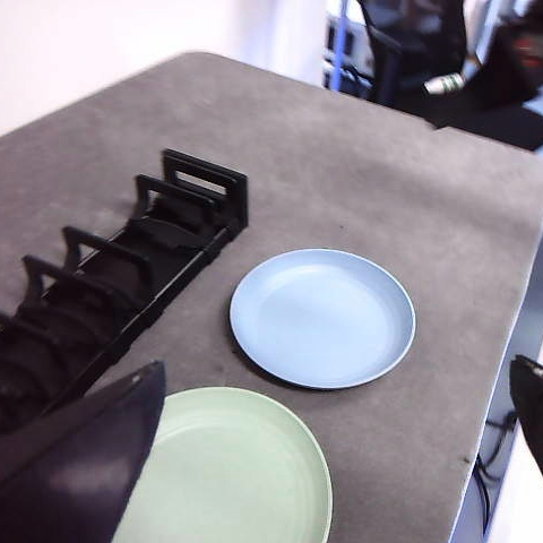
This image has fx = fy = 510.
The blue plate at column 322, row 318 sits 57 cm from the camera.
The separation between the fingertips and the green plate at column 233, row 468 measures 35 cm.
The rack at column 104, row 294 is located 41 cm from the end effector's fingertips.
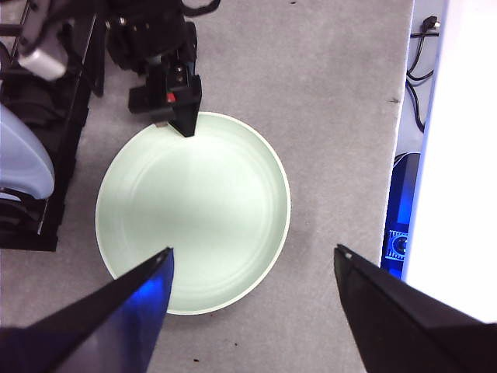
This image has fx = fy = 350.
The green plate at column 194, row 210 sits 37 cm from the camera.
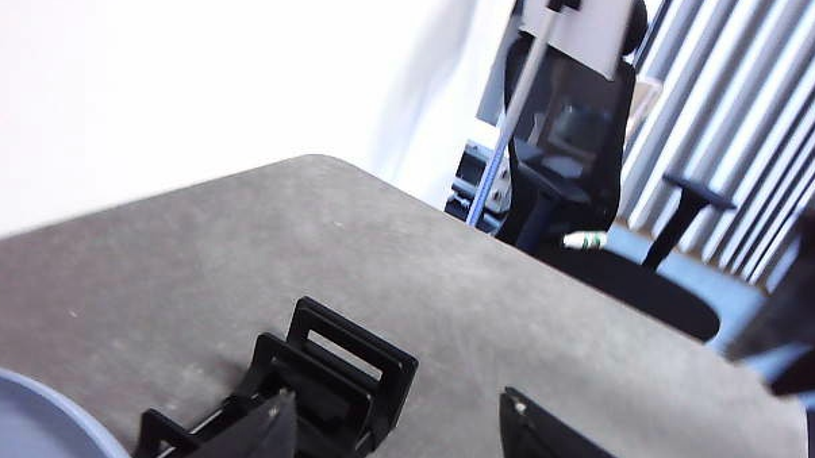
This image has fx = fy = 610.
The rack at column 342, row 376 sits 51 cm from the camera.
